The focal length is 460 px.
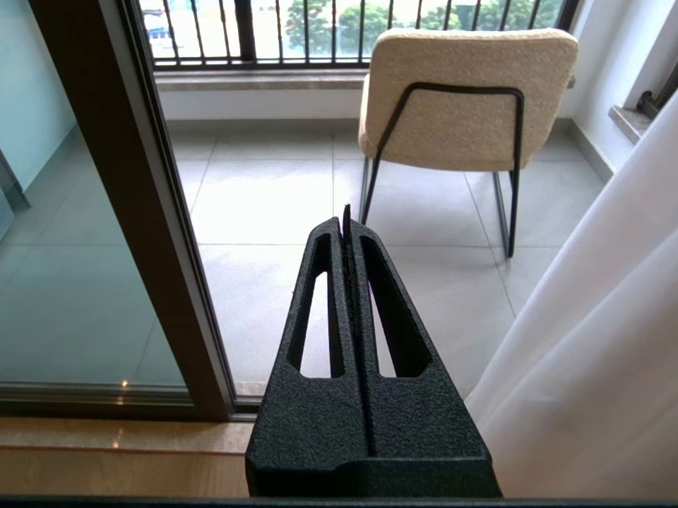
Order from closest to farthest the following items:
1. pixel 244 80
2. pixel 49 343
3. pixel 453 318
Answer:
pixel 49 343
pixel 453 318
pixel 244 80

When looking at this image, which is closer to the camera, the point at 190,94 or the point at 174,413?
the point at 174,413

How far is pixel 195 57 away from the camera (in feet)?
7.180

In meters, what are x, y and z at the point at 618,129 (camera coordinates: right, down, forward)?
(1.168, -0.523, 2.013)

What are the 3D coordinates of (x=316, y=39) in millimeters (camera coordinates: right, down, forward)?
(-113, -1015, 2170)

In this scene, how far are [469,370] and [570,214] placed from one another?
0.945 m

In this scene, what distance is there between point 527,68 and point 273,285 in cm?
101.6

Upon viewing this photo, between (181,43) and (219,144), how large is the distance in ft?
1.637

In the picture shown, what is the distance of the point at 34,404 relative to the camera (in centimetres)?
116.6

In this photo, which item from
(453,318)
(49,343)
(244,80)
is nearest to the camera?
(49,343)

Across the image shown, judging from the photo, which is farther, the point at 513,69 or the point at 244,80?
the point at 244,80

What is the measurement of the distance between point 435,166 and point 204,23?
4.387 feet

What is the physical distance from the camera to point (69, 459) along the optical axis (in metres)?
1.135

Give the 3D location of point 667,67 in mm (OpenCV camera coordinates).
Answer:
(1249, -714, 1847)

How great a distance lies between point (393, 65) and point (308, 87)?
1.015 m

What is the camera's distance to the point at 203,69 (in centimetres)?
221.1

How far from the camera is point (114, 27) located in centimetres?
50.1

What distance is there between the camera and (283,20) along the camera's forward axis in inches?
82.39

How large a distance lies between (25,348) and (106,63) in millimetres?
818

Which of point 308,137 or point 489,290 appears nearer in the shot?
point 489,290

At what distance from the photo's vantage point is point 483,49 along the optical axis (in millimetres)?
1211

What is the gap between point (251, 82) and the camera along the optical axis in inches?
84.87

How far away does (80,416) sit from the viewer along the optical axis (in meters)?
1.202
